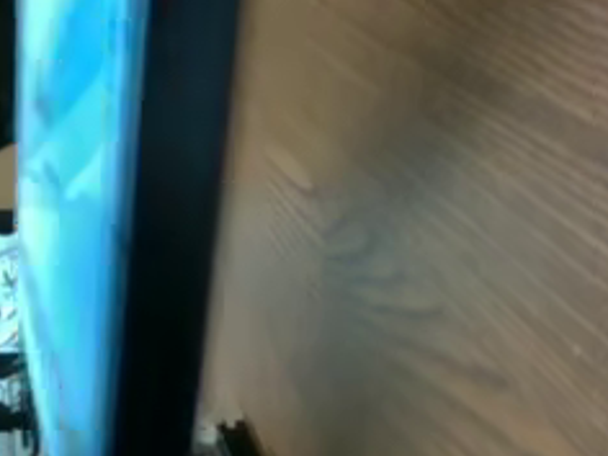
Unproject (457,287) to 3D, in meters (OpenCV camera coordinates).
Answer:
(0.056, 0.023, 0.341)

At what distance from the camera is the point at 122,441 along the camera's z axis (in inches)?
2.35

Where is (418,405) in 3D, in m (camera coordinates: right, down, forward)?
(0.046, 0.075, 0.368)

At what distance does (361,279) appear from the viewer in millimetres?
415

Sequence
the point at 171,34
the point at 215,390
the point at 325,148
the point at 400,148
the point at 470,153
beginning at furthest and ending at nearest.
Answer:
the point at 215,390 → the point at 325,148 → the point at 400,148 → the point at 470,153 → the point at 171,34

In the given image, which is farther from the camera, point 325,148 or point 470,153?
point 325,148

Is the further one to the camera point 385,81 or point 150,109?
point 385,81

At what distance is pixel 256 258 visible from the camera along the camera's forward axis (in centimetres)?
55.9

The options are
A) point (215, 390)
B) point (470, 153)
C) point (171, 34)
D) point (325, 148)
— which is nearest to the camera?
point (171, 34)

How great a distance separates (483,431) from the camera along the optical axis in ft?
1.073

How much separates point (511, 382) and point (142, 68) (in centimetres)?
27.8

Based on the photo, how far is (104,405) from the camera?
0.195 ft

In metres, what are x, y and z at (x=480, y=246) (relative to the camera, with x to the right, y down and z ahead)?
(0.061, 0.007, 0.327)

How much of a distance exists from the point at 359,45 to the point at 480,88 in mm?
102

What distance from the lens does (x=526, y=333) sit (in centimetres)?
30.4

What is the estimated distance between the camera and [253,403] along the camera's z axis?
57.2 centimetres

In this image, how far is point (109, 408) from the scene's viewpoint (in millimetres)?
59

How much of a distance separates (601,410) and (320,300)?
206 mm

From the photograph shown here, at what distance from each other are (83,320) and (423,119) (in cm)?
30.8

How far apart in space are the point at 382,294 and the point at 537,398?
112mm

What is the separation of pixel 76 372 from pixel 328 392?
396 mm

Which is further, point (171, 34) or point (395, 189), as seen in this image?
point (395, 189)

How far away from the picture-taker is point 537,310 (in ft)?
0.979
